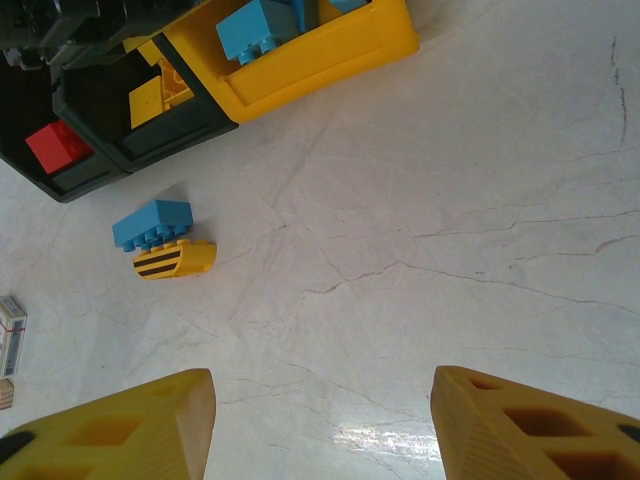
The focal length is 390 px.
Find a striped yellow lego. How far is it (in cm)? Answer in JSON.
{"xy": [176, 259], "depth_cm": 27.7}
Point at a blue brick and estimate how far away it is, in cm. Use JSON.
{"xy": [161, 220], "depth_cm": 29.1}
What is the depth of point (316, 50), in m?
0.198
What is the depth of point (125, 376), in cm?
36.8
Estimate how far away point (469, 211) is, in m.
0.197
